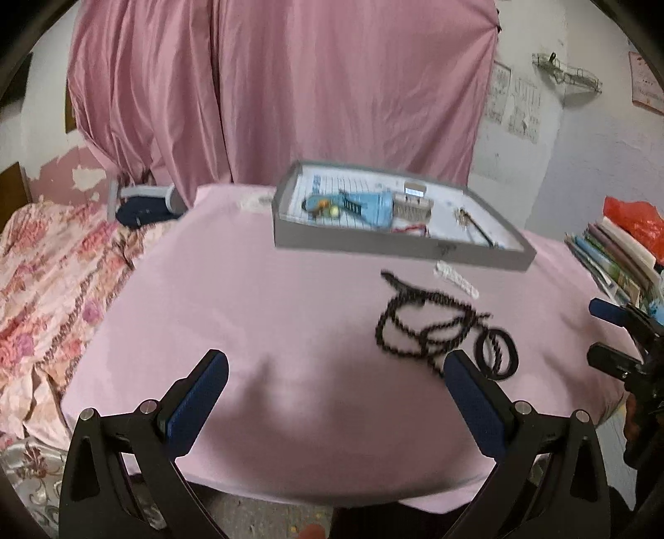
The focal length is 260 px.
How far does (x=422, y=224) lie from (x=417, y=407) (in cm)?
24.5

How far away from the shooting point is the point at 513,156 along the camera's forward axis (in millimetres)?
816

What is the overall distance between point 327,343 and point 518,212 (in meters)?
1.282

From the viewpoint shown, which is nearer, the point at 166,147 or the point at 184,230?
the point at 184,230

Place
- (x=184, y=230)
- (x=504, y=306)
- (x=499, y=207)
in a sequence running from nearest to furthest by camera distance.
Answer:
(x=504, y=306)
(x=184, y=230)
(x=499, y=207)

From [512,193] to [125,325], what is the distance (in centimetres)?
134.5

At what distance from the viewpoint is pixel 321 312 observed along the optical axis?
194mm

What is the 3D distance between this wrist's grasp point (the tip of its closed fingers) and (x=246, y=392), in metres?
0.061

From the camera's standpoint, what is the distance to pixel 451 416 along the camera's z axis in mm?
134

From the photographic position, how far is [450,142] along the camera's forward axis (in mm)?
757

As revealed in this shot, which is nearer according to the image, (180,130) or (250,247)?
(250,247)

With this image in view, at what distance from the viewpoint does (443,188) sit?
0.456 m

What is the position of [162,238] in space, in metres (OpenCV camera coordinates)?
(-0.192, -0.047, 0.239)

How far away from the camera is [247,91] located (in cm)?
61.1

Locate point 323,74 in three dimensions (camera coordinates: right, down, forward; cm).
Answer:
(-3.1, -67.7, 63.6)

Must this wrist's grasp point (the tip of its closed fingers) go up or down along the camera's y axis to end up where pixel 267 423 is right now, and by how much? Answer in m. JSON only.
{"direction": "down", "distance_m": 0.046}

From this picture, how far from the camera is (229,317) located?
17.8cm

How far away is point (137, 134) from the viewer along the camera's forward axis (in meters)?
0.671

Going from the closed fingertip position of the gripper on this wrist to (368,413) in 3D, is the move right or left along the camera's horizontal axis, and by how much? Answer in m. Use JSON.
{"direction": "right", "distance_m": 0.021}

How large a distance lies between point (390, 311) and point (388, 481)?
0.129 m

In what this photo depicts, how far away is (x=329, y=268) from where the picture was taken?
0.238 meters

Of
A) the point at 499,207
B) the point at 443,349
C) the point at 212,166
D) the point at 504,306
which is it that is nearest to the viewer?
the point at 443,349

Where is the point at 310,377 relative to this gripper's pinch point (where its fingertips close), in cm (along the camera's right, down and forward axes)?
(-1.4, 2.6, 2.0)

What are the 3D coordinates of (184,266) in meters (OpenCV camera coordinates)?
(-0.141, -0.013, 0.213)

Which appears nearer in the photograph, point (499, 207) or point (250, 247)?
point (250, 247)

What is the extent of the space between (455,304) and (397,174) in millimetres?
322

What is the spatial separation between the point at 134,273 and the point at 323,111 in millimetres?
787
